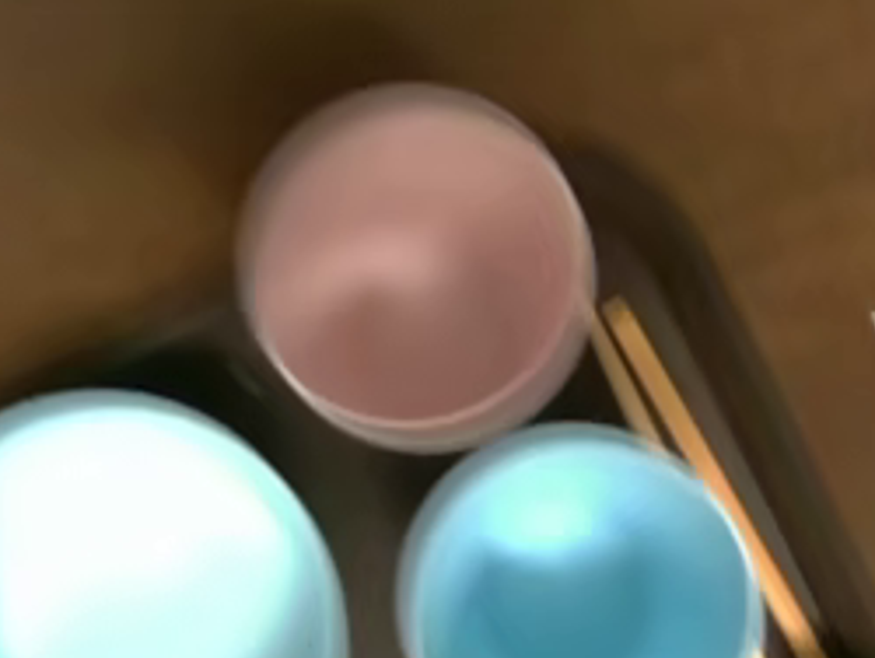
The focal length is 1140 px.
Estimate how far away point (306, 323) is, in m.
0.26
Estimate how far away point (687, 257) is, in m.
0.34
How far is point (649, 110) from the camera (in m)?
0.34
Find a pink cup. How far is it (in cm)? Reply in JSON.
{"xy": [414, 236], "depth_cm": 26.5}
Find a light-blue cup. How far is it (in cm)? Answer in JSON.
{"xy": [575, 600], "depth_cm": 29.1}
